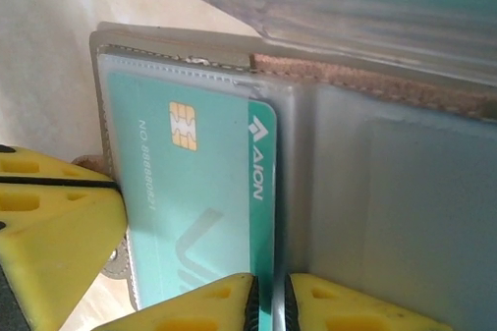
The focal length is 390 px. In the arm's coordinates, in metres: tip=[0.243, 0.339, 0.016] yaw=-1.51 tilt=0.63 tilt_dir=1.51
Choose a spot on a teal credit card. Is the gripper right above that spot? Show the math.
Teal credit card: pixel (201, 191)
Going straight down, the gripper lands at: (272, 291)
Offset right in the image: about -0.022 m
Offset up in the image: about 0.021 m
Image right, in the arm's axes = (cos(yaw), sin(yaw)) = (cos(-1.51), sin(-1.51)) = (0.061, -0.998)
Image up, in the arm's axes = (-sin(yaw), cos(yaw)) = (0.998, 0.061)
Move = offset right * image right + offset up * image up = -0.022 * (0.061, -0.998) + 0.021 * (0.998, 0.061) = (0.020, 0.023) m
Goal = tip + move = (0.243, 0.339) + (0.020, 0.023) = (0.263, 0.362) m
Length of the move = sqrt(0.020^2 + 0.023^2) = 0.030 m
Lined up (within 0.02 m)? 0.030 >= 0.02, so no
